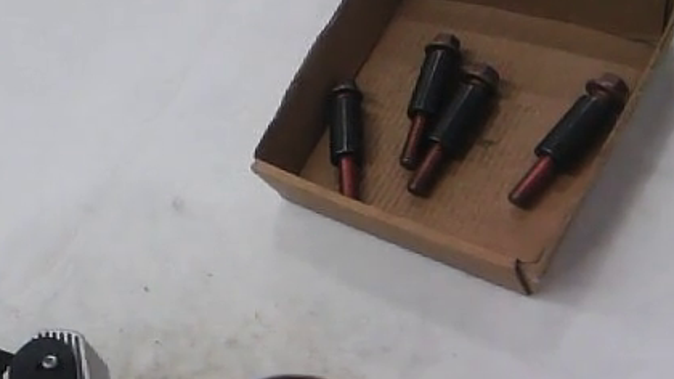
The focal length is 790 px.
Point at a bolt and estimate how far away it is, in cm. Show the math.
Pixel: (588, 121)
Edge pixels: (519, 206), (620, 79)
Size in the image = sqrt((620 - 519)^2 + (206 - 79)^2) = 162 px
Real size: about 7.4 cm
Depth = focal length * real size / size in the image = 790 * 7.4 / 162 = 36.1 cm
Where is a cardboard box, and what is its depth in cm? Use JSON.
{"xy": [556, 20], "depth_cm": 41.0}
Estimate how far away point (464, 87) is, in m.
0.404
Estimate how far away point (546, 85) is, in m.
0.401
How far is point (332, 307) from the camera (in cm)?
40.6
